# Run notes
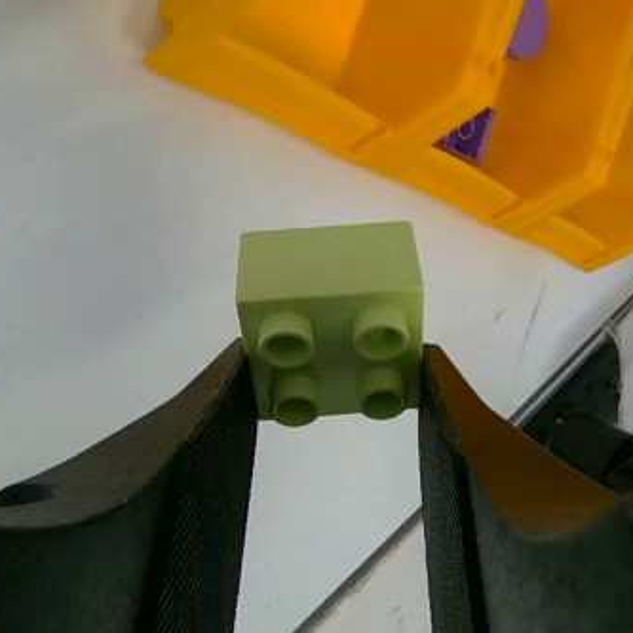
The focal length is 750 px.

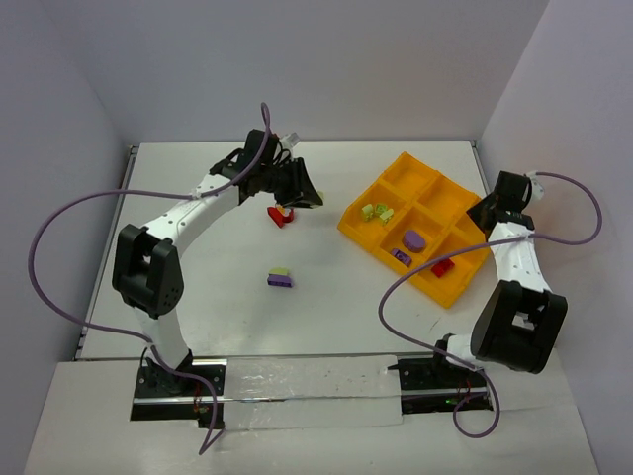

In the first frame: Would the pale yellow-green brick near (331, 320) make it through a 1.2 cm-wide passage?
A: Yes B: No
B
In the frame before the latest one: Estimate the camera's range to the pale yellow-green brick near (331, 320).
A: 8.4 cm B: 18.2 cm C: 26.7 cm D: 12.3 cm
D
